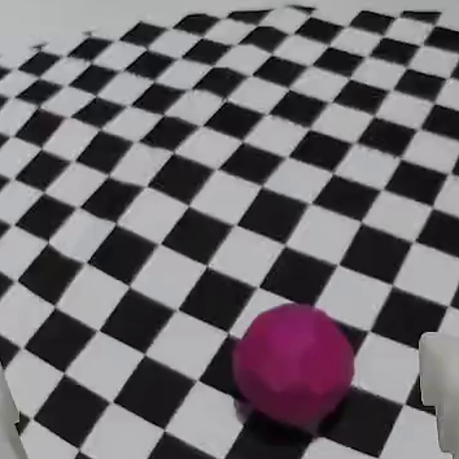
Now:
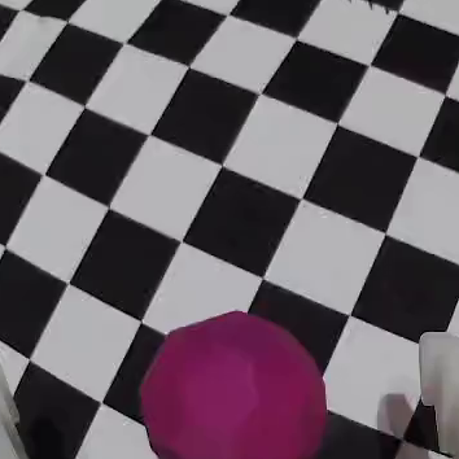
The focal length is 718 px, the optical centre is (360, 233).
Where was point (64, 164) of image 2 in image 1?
[174, 238]
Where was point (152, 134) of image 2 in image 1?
[237, 224]
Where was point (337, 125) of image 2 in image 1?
[362, 223]
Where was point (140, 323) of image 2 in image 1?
[228, 333]
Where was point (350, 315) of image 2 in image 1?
[370, 331]
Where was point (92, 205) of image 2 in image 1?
[195, 264]
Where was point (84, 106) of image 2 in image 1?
[189, 206]
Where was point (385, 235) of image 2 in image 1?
[392, 286]
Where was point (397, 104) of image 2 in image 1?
[400, 212]
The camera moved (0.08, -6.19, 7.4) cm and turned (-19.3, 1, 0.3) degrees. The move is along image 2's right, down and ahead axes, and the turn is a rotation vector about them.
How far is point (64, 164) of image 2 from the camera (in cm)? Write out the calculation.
Match in image 1: (174, 238)
Lens distortion: too large to triangulate
Depth by eye: about 15.6 cm
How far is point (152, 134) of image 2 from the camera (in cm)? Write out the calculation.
Match in image 1: (237, 224)
Lens distortion: too large to triangulate
Depth by eye: about 16.0 cm
